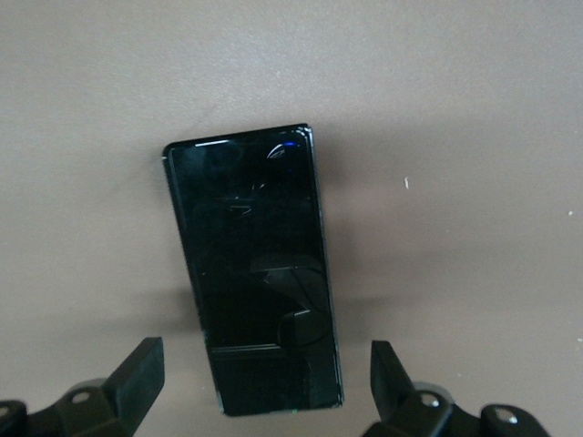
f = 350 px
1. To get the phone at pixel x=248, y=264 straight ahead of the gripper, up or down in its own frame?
up
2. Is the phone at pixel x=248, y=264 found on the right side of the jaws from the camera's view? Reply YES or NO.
NO
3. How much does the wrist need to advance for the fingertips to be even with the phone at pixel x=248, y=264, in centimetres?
1.1 centimetres
